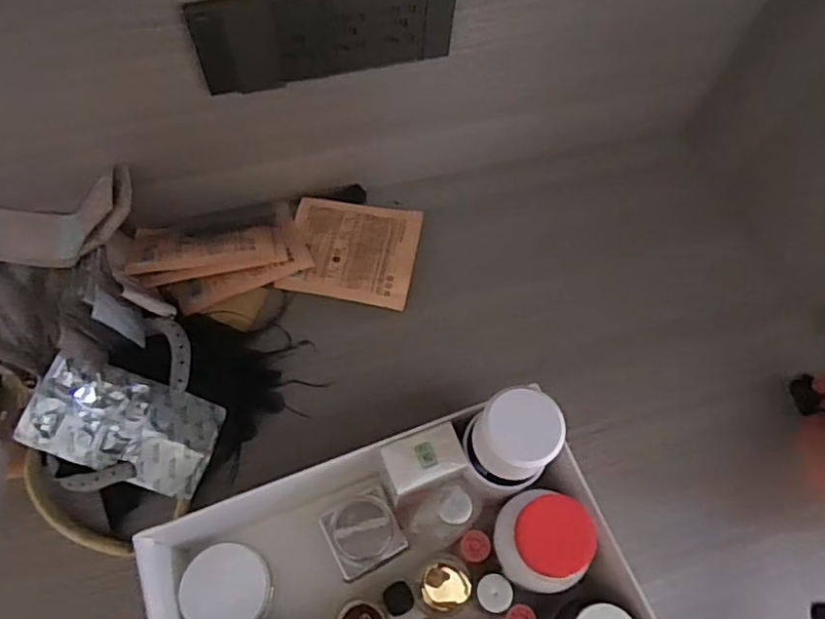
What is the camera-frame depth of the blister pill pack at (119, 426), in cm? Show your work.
Opposite edges: (31, 396), (210, 460)
Physical size parallel to the image plane ≈ 14.7 cm
Size in pixels = √((210 - 31)² + (460 - 396)²) = 190 px
Focal length ≈ 600 px
Distance = focal length × physical size / size in pixels = 600 × 14.7 / 190 = 46.4 cm
